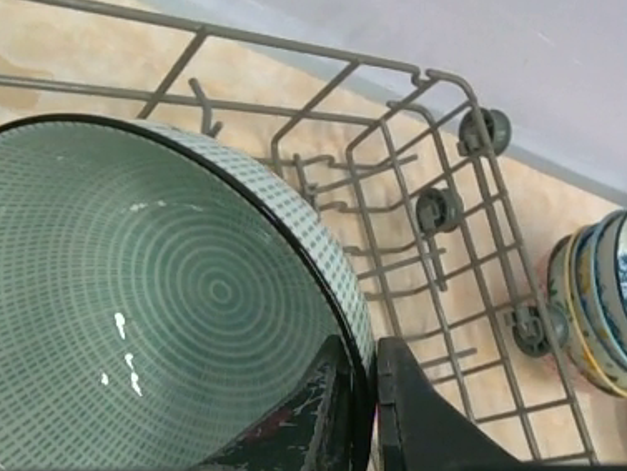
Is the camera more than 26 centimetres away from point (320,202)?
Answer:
yep
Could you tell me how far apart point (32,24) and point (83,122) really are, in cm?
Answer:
~23.6 centimetres
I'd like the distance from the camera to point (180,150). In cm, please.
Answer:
~12.9 centimetres
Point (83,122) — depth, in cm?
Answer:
~14.4 centimetres
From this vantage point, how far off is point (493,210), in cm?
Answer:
~36.4 centimetres
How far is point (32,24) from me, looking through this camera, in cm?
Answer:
~34.6 centimetres
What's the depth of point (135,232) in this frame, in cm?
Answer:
~18.1 centimetres
